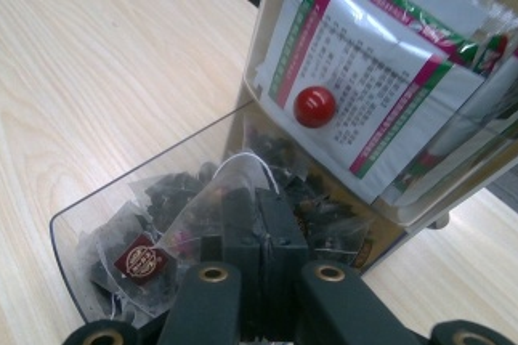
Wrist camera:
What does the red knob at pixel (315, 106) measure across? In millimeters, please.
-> 16 mm.
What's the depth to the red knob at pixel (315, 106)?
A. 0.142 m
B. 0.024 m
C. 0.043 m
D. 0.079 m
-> A.
